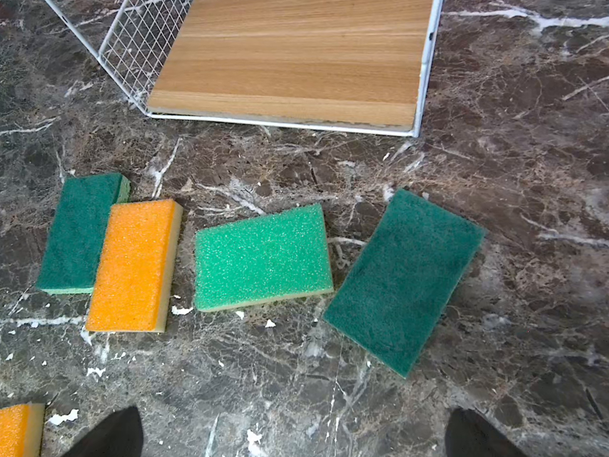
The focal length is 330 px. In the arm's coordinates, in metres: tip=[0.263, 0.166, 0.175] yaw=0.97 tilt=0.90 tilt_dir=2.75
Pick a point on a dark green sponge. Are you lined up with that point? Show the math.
Dark green sponge: pixel (404, 280)
Where the gripper would land if it went straight down: (346, 407)
Gap right in the image: about 0.050 m
Gap up in the image: about 0.079 m
Image right, in the arm's axes = (cos(yaw), sin(yaw)) = (cos(0.97), sin(0.97)) = (0.565, 0.825)
Image up, in the arm's axes = (-sin(yaw), cos(yaw)) = (-0.825, 0.565)
Move = gap right * image right + gap up * image up = 0.050 * (0.565, 0.825) + 0.079 * (-0.825, 0.565) = (-0.037, 0.086) m
Goal = tip + move = (0.263, 0.166) + (-0.037, 0.086) = (0.226, 0.252) m
Distance to move = sqrt((-0.037)^2 + 0.086^2) = 0.094 m
Lined up (within 0.02 m)? 0.094 >= 0.02, so no
